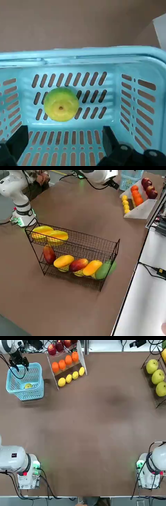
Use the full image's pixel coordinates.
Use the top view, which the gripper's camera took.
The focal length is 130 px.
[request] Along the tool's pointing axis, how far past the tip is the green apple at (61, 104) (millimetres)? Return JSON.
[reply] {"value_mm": 138}
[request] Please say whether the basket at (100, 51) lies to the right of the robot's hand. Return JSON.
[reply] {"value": true}
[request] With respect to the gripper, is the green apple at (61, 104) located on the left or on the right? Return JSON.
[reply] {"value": "left"}
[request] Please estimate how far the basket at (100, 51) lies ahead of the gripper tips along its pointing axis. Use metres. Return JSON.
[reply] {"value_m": 0.013}
